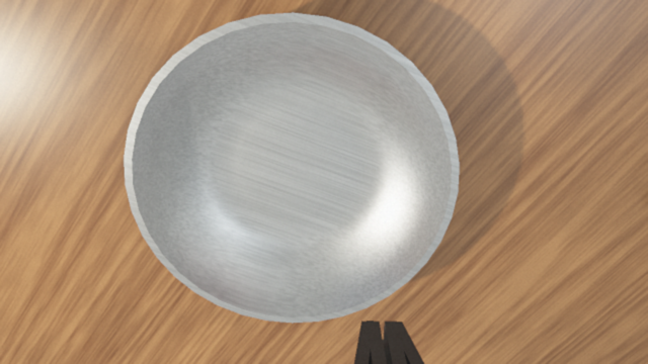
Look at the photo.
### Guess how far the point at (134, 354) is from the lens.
That's 256 mm.

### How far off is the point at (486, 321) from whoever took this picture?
Around 250 mm.

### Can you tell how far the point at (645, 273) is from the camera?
239 mm.

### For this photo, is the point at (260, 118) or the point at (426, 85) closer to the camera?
the point at (426, 85)

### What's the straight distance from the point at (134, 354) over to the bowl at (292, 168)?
Around 140 mm, point to point.

